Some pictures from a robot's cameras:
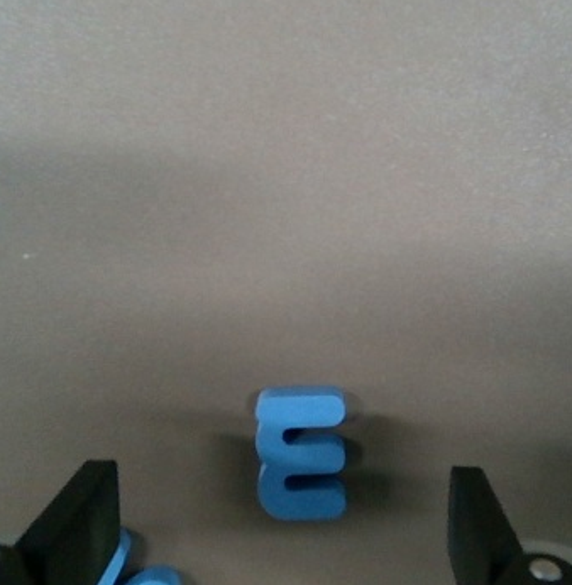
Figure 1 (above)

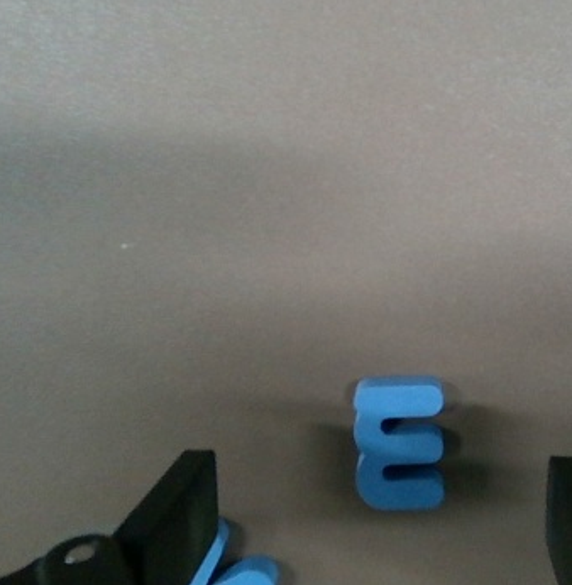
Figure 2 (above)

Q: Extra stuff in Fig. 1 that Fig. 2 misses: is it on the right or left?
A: Right.
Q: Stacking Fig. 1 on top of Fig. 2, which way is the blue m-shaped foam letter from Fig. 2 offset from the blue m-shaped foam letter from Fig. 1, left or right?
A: Right.
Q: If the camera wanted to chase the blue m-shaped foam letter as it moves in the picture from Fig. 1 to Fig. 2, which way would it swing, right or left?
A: Right.
